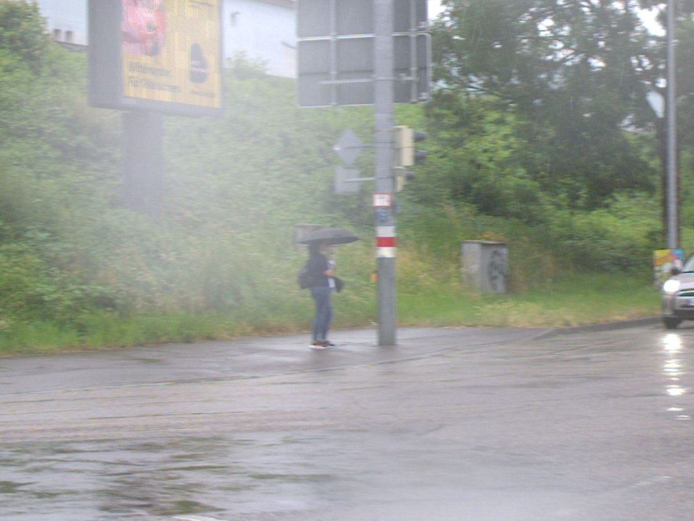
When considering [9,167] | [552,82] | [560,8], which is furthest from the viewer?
[552,82]

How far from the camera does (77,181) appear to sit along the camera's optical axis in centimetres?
3537

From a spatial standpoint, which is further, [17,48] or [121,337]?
[17,48]

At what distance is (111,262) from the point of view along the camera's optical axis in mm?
31118

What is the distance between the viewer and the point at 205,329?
3067cm

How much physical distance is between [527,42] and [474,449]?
3299 cm

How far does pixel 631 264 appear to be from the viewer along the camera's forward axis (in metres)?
51.5

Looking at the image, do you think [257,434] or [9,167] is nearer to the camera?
[257,434]

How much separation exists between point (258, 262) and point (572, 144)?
16635 mm

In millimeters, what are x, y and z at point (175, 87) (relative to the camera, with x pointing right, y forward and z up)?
(-2930, 36073, 2948)

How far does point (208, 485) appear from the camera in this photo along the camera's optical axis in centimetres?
1152

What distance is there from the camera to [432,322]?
35.4m

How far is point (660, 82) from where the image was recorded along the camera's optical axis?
48.7 meters

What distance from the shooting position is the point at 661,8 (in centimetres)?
4755

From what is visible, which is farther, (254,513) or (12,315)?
(12,315)

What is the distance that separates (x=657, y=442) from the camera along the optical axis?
13.5 m

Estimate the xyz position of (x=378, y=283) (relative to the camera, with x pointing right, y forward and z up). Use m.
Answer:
(0.53, 36.43, -0.40)

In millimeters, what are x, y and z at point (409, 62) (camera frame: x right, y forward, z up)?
(900, 30448, 2841)

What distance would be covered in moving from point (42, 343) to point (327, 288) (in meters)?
4.01

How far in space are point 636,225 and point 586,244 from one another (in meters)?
8.02

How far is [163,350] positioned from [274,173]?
15.3 metres

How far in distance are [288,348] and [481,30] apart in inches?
713

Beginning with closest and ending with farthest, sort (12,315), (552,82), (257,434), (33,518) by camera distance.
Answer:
(33,518) < (257,434) < (12,315) < (552,82)
